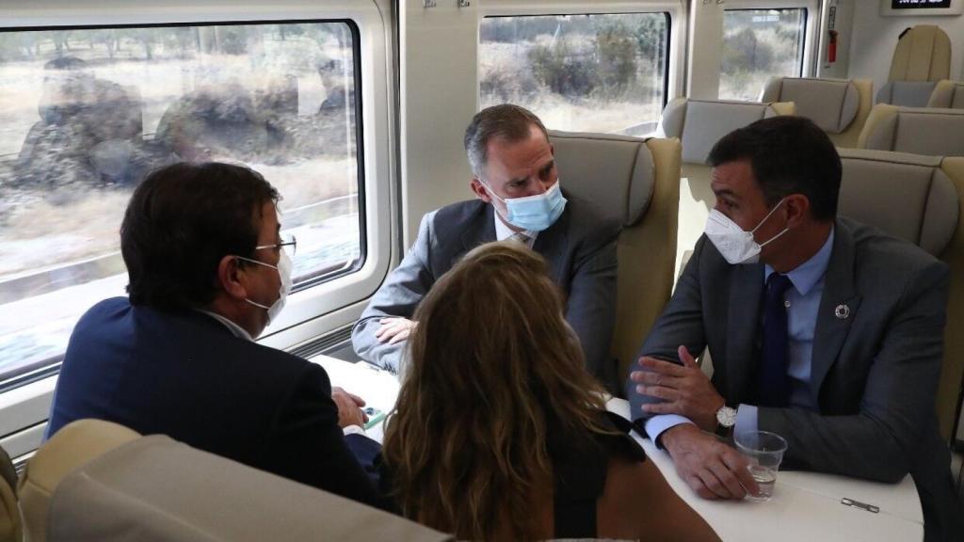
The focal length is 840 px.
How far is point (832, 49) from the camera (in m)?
6.633
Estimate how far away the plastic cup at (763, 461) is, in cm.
152.3
